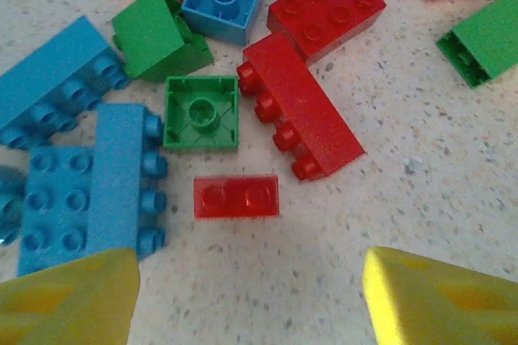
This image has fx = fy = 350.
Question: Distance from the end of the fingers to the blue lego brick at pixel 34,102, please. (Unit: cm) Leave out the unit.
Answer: 11.0

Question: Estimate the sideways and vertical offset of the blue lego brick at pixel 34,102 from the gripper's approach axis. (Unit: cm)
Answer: left by 8.8, up by 2.3

